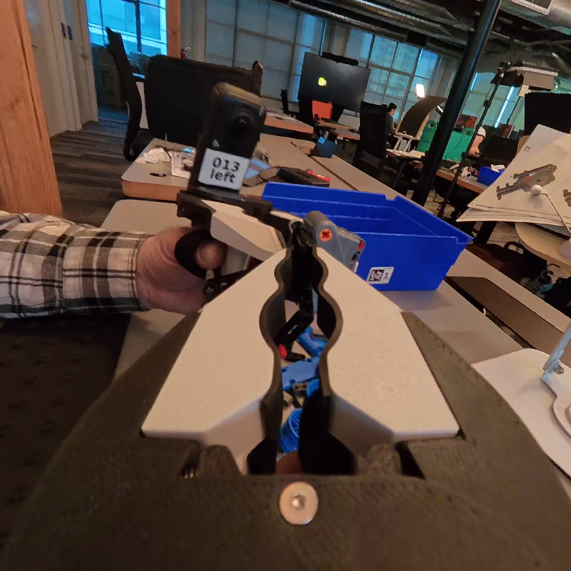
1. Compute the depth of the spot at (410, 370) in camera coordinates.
7.5 centimeters
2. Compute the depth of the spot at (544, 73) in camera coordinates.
175.0 centimeters
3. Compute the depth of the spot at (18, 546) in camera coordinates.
5.0 centimeters
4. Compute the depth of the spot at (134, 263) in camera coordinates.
29.3 centimeters
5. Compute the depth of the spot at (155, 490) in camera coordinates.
5.3 centimeters
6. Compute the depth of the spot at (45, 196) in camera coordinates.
63.3 centimeters
